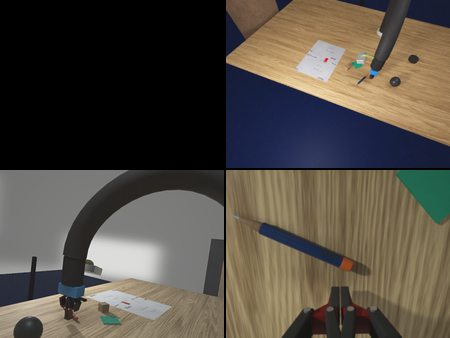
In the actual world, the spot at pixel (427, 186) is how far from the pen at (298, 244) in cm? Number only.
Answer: 10.7
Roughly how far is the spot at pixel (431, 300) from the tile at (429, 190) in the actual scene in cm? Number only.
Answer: 10.0
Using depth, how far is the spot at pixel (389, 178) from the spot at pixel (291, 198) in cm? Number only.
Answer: 7.7
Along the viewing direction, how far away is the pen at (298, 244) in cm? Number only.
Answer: 12.2
